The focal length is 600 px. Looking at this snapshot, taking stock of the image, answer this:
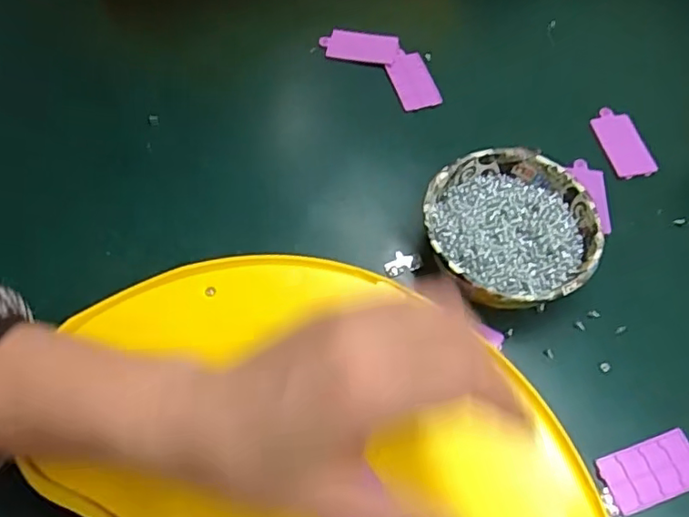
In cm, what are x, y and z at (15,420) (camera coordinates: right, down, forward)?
(-14.1, 6.9, 25.5)

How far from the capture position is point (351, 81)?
1.795ft

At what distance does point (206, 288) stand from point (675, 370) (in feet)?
1.01

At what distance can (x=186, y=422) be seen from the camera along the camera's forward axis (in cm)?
23.2

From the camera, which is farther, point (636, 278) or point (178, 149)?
point (178, 149)

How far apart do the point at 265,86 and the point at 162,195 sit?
0.16 metres

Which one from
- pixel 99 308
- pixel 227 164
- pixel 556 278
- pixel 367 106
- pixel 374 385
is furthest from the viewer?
pixel 227 164

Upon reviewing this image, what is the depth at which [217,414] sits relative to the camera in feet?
0.75

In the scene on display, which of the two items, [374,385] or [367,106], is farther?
[367,106]

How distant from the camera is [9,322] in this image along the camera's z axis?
277mm

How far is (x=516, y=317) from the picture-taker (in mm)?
408

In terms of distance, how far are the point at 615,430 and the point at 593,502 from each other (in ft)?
0.27

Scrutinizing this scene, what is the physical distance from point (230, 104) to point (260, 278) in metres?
0.29

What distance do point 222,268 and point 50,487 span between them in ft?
0.48

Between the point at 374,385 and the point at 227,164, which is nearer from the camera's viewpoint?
the point at 374,385

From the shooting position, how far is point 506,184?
43.0cm

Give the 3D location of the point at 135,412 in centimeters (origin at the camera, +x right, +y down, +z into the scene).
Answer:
(-8.5, 6.3, 24.1)

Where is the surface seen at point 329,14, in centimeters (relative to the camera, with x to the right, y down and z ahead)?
(-1.6, -24.7, 60.2)

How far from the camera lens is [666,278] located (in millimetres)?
423

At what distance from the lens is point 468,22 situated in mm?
647

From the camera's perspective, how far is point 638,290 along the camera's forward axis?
0.42 m

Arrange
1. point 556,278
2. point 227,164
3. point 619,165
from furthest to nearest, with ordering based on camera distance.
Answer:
point 227,164
point 619,165
point 556,278

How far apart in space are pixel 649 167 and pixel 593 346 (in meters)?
0.17
